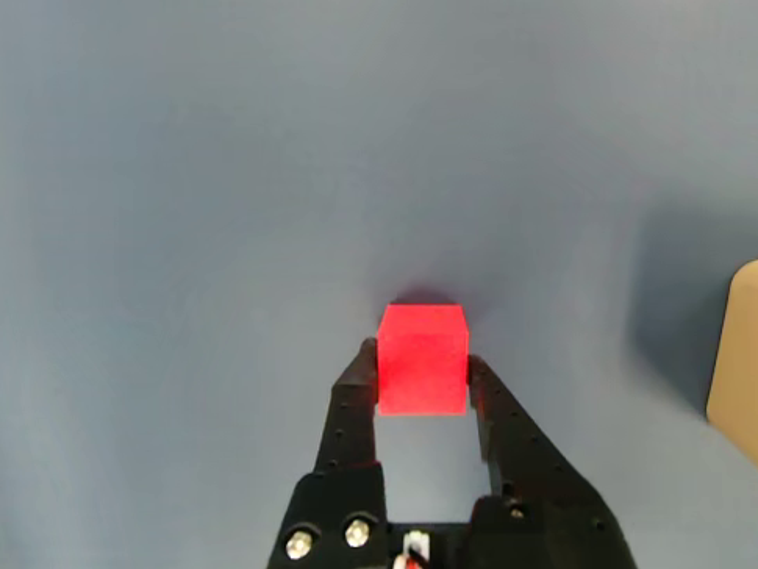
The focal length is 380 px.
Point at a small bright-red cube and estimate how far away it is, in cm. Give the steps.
Location: (421, 338)
Edge pixels: (379, 360), (466, 360)
Apparent size = 466 - 379 = 87 px
True size ≈ 2.9 cm
Depth = focal length · true size / apparent size = 380 · 2.9 / 87 = 12.7 cm
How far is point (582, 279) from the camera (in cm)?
14.2
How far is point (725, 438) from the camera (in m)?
0.150
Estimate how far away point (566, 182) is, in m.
0.136
